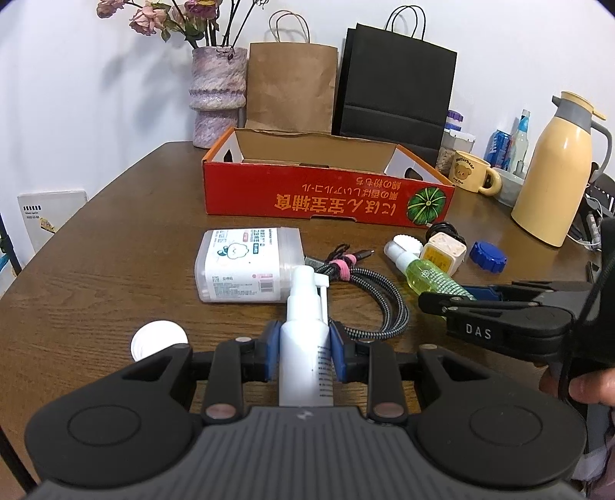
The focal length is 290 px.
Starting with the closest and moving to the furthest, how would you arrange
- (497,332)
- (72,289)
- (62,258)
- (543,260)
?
(497,332)
(72,289)
(62,258)
(543,260)

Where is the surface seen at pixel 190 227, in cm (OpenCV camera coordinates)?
(-13.6, -3.4, 31.7)

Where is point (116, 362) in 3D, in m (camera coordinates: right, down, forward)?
(-0.136, 0.075, 0.162)

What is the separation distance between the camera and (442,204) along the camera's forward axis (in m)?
0.36

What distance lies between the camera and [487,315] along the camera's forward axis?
149mm

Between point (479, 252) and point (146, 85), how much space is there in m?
0.83

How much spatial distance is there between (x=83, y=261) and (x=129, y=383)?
10.33 inches

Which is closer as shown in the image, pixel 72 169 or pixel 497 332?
pixel 497 332

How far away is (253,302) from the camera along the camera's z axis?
23.2 centimetres

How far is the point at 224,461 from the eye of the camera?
42 millimetres

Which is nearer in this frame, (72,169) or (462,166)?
(462,166)

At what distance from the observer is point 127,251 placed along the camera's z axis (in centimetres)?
26.6

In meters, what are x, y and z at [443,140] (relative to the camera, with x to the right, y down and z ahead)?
(0.344, -0.291, 0.618)

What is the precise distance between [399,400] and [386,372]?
0.048 feet

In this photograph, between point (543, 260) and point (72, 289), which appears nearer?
point (72, 289)

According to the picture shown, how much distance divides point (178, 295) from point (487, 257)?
350 millimetres

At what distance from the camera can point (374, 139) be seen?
1.980 ft

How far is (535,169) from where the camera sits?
41.2 cm

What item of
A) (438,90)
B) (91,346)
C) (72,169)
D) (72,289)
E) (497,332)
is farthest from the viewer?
(72,169)

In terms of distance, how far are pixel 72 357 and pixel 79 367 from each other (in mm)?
14

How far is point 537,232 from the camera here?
0.43 metres

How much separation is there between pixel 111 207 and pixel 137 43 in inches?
21.63

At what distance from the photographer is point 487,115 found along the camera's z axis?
661 mm
